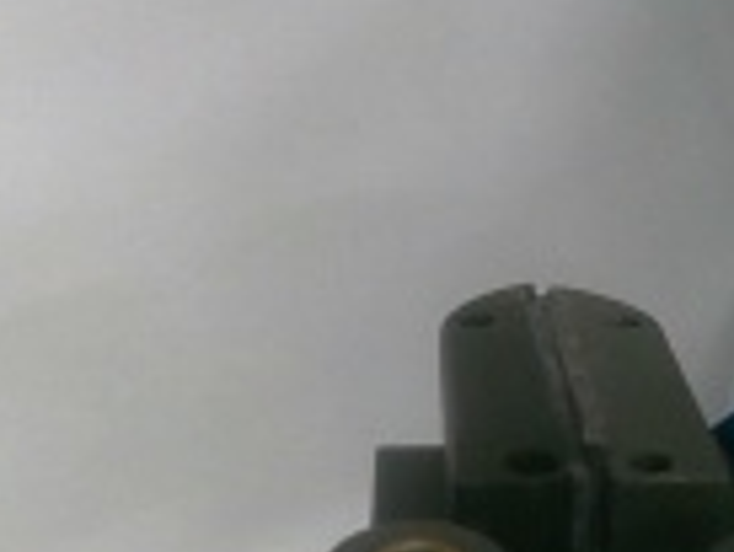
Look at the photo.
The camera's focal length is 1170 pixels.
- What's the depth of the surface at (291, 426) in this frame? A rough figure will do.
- About 0.15 m
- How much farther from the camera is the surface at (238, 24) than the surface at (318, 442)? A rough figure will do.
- About 0.02 m
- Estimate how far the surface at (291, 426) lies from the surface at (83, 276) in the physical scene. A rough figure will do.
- About 0.03 m
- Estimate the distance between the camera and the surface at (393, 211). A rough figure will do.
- About 0.16 m
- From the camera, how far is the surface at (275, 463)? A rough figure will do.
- About 0.15 m
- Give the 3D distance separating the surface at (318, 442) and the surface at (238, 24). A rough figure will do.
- About 0.06 m
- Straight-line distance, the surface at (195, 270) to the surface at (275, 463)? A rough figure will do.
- About 0.03 m
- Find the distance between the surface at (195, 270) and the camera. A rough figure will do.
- About 0.16 m
